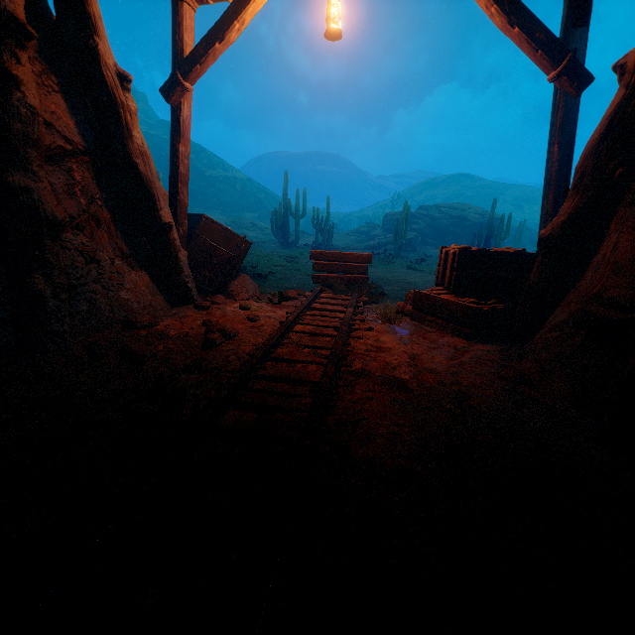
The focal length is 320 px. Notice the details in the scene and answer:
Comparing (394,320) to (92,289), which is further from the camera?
(394,320)

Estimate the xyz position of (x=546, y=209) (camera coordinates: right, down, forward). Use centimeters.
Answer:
(288, -135, 399)

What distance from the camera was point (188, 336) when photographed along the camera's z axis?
3529mm

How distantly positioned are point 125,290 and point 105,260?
0.37 m

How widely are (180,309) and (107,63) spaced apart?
2.71 meters

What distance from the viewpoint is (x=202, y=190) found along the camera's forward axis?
49.8 metres

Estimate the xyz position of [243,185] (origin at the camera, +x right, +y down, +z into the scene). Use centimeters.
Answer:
(-1286, -2305, 5525)

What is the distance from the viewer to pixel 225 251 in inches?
223

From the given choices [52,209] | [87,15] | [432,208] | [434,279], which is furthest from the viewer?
[432,208]

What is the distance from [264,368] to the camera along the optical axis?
9.52 ft

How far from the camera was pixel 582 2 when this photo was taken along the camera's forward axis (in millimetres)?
3414

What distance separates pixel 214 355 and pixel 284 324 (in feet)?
3.30

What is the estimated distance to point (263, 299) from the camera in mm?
5836

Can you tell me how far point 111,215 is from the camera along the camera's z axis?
3.62m

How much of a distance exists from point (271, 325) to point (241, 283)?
2412 millimetres

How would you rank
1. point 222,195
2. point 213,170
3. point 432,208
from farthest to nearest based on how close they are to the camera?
point 213,170
point 222,195
point 432,208

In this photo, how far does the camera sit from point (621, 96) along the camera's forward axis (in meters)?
2.49

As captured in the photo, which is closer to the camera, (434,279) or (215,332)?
(215,332)

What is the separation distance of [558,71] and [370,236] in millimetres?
29989

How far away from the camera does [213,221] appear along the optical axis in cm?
552

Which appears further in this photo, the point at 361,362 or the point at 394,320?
the point at 394,320

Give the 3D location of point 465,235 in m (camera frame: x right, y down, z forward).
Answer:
(13.75, -7.59, 29.42)

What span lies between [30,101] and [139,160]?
1.19 meters
